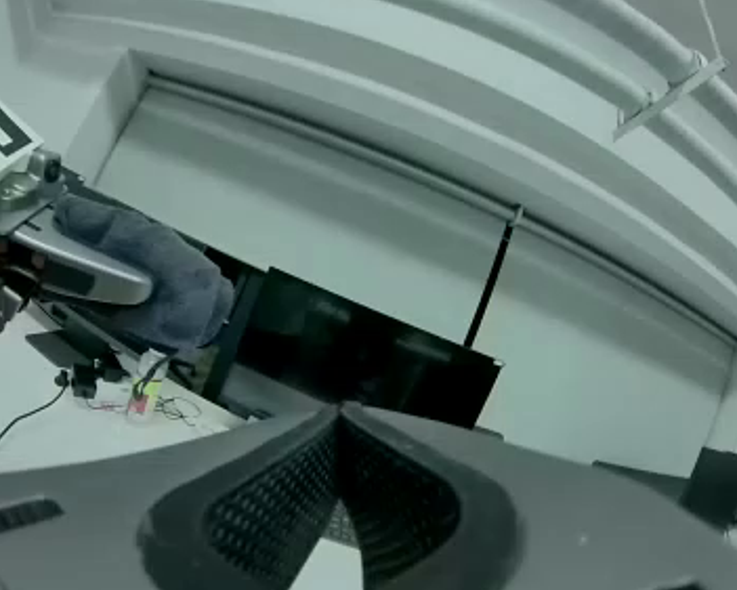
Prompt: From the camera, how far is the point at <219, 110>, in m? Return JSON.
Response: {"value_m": 1.117}

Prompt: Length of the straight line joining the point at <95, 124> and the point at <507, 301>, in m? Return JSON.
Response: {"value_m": 1.847}

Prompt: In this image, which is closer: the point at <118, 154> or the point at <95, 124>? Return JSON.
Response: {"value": "point at <95, 124>"}

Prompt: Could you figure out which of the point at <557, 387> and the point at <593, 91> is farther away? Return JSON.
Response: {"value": "point at <557, 387>"}

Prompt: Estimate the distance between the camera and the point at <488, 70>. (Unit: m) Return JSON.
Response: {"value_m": 0.849}

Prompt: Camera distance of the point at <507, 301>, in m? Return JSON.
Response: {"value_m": 1.195}

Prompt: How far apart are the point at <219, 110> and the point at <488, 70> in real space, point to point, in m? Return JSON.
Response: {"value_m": 1.073}

